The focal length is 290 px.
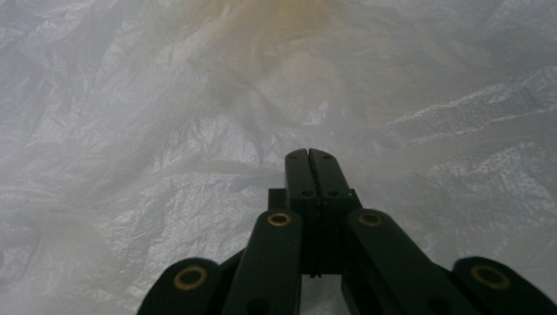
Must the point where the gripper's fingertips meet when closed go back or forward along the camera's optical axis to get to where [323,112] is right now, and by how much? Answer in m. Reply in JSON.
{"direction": "forward", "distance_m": 0.023}

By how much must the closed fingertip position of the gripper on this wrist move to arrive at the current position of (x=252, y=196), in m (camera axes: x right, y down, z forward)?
(-0.019, 0.006, -0.010)

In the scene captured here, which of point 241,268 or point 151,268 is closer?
point 241,268

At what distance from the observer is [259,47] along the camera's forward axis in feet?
0.530

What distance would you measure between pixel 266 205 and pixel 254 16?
0.133 meters

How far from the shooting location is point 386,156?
0.403 feet

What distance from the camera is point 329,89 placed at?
0.474 feet

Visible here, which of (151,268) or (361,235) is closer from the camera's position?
(361,235)

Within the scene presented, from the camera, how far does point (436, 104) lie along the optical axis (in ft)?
0.459

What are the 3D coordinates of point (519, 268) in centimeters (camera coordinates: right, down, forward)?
(8.3, 3.8, 9.8)

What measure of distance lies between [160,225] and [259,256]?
2.40 inches

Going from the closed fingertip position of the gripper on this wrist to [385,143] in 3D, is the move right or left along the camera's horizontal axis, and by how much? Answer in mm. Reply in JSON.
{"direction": "right", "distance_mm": 38}

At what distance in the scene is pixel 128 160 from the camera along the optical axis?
12.0 cm

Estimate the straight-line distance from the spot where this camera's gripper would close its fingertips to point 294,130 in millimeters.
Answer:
26

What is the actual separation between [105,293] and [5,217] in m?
0.053

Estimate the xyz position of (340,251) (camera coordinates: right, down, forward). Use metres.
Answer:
(0.017, 0.026, 0.079)

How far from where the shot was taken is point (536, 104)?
140mm

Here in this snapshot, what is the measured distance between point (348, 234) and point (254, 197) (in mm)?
41

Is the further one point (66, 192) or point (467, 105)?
point (467, 105)

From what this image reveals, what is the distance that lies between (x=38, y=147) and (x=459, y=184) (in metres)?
0.180

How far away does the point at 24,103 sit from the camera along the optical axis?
0.137 meters

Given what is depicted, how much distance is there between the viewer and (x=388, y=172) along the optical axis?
0.119 metres

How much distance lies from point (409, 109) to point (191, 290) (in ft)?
0.412

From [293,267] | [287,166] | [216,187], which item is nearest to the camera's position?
[293,267]

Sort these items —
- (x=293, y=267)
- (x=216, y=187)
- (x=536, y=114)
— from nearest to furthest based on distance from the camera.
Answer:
1. (x=293, y=267)
2. (x=216, y=187)
3. (x=536, y=114)

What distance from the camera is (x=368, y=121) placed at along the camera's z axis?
0.438 ft

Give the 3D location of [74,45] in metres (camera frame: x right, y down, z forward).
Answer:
(-0.117, -0.065, 0.162)
